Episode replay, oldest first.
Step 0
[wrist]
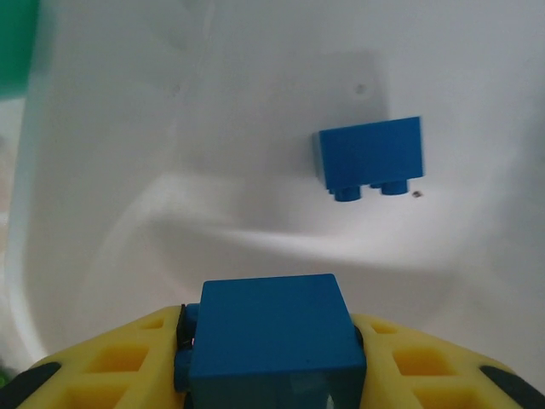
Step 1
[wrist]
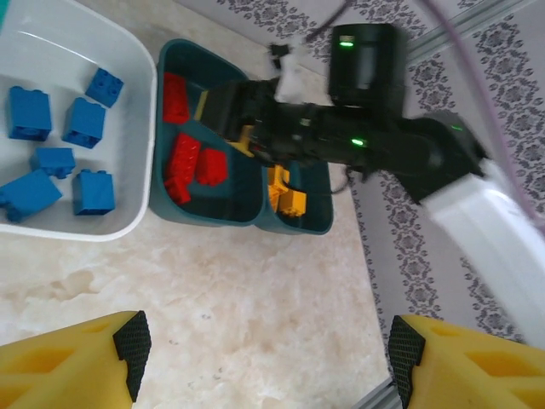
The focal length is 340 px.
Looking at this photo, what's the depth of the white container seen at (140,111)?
~38.8 cm.
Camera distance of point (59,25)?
~35.7 cm.
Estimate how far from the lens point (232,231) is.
~50.1 cm.
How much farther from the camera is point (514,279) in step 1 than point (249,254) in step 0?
11.8 cm.
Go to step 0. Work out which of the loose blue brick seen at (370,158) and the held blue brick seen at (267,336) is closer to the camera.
The held blue brick.
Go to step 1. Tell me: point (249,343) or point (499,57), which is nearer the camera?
Point (249,343).
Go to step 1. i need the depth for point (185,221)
~41.8 cm.
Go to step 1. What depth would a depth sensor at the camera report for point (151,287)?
~39.1 cm.
